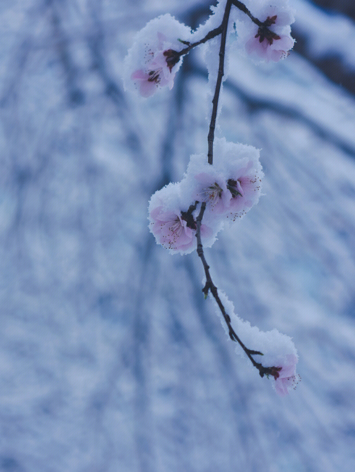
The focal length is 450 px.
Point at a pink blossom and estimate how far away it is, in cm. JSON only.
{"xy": [156, 69], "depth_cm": 26.8}
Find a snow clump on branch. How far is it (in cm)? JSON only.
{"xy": [266, 346], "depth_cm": 25.9}
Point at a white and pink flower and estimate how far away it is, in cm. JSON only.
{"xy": [154, 56], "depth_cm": 26.0}
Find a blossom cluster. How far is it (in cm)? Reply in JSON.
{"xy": [210, 189], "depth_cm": 24.3}
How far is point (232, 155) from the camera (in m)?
0.25
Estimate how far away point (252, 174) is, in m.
0.25
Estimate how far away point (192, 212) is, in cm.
25.5
